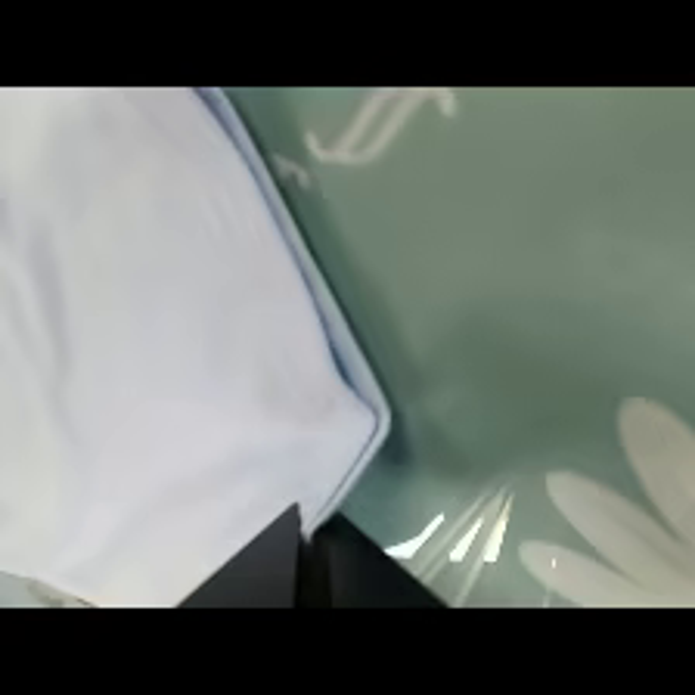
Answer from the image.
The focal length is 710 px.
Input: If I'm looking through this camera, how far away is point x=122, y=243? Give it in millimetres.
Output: around 208 millimetres
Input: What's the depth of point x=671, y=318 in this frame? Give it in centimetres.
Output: around 12.2 centimetres
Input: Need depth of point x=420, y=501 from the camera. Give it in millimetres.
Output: around 184 millimetres
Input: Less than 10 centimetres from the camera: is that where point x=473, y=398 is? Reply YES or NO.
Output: NO
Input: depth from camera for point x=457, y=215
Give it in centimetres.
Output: around 13.9 centimetres
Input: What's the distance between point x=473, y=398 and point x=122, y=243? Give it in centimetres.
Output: around 11.3 centimetres
